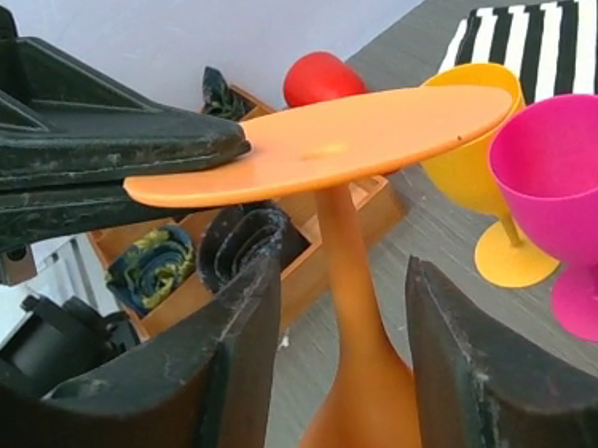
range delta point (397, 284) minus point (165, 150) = 42 centimeters
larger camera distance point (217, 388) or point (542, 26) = point (542, 26)
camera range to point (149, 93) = 79 centimeters
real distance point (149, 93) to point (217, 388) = 76 centimeters
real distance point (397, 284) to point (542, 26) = 35 centimeters
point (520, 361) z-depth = 8 centimeters
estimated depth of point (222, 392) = 8 centimeters
